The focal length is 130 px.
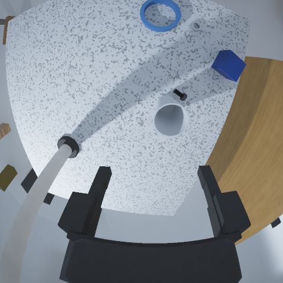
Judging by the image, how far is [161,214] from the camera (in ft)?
2.250

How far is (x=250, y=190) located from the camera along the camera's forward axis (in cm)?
48.7

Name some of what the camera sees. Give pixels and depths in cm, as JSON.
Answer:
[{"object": "nut", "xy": [197, 24], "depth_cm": 21.2}, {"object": "cup", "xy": [170, 117], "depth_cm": 33.0}, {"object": "bolt", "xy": [180, 95], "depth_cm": 31.4}, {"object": "cube", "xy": [229, 65], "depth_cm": 21.9}]

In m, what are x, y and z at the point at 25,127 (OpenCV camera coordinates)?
(-0.497, -0.059, 0.417)

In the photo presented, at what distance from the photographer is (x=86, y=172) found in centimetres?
52.3

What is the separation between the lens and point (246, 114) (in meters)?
0.597

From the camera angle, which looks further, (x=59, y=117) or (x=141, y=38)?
(x=59, y=117)

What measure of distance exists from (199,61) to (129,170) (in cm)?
42.3

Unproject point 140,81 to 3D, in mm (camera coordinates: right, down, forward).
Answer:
(-5, -153, 317)

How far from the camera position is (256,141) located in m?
0.506

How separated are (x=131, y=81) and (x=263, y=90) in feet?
2.233

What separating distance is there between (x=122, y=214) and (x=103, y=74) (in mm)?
2488

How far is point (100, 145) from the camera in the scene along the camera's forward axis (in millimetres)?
437

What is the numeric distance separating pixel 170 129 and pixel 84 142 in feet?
0.988

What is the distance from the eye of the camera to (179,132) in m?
0.269

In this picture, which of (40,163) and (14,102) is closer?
(14,102)

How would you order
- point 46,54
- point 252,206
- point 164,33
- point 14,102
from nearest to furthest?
point 164,33, point 46,54, point 14,102, point 252,206

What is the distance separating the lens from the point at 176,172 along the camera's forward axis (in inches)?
18.98
